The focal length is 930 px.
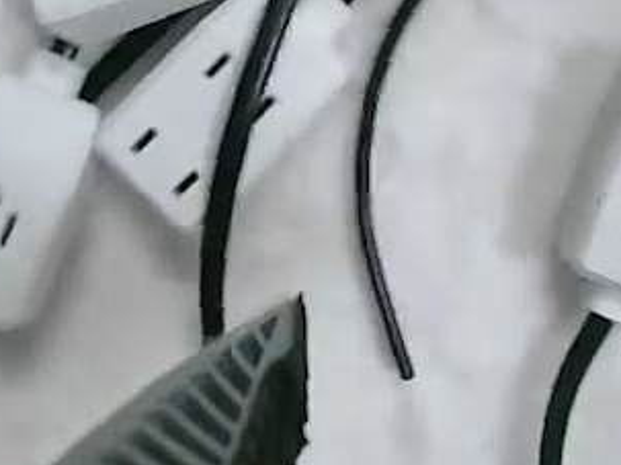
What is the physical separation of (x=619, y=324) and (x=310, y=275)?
6.4 centimetres

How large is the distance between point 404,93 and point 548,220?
0.038 m

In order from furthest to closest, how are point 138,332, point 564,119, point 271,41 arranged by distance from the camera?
point 138,332, point 564,119, point 271,41

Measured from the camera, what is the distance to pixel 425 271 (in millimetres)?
191

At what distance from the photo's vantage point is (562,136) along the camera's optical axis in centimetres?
17.9

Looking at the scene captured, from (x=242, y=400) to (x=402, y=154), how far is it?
0.085m

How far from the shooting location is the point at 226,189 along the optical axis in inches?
6.47

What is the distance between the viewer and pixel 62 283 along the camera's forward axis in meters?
0.201

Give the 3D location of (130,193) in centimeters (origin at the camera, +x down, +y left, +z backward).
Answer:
(-0.8, 3.7, -19.3)

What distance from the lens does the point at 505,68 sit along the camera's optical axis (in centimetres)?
17.6

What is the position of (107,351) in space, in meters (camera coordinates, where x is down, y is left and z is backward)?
(0.025, 0.043, -0.205)

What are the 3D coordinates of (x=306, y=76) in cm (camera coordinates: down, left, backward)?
(-2.7, 0.1, -16.1)

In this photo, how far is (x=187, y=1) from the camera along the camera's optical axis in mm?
164

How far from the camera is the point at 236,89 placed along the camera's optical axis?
15.9cm

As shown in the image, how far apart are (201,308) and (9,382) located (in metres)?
0.055

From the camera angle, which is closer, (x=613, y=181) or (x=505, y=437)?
(x=613, y=181)

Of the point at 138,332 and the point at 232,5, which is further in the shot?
the point at 138,332

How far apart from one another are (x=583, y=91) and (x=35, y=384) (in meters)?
0.131

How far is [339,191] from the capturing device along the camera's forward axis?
0.615 feet

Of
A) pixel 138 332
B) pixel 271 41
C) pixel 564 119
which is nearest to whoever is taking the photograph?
pixel 271 41

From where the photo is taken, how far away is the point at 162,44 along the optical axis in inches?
7.06

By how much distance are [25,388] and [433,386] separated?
3.48 inches

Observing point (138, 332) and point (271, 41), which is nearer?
point (271, 41)
